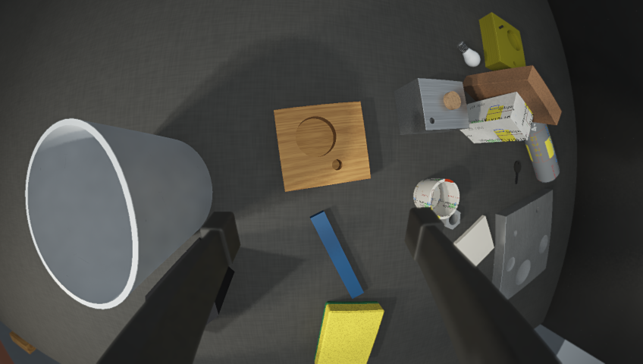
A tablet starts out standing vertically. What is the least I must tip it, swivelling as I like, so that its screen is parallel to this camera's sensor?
79 degrees
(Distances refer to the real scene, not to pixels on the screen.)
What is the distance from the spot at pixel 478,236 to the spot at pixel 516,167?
14.5 cm
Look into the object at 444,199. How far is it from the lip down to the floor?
3.4 cm
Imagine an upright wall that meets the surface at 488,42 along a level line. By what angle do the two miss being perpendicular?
90 degrees
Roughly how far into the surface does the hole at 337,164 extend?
1.4 cm
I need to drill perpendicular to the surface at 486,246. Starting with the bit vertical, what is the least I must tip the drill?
0 degrees
